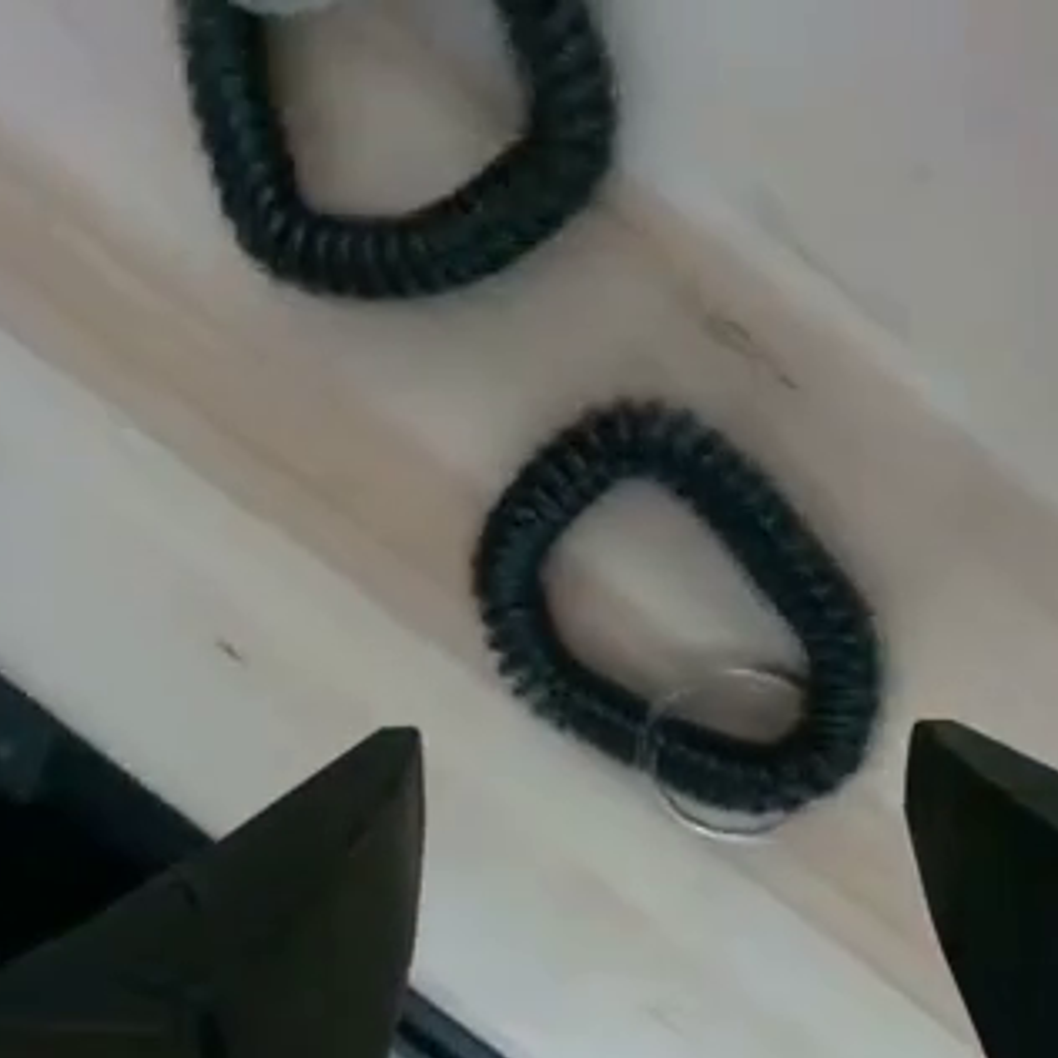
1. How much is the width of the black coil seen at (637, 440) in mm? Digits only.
56
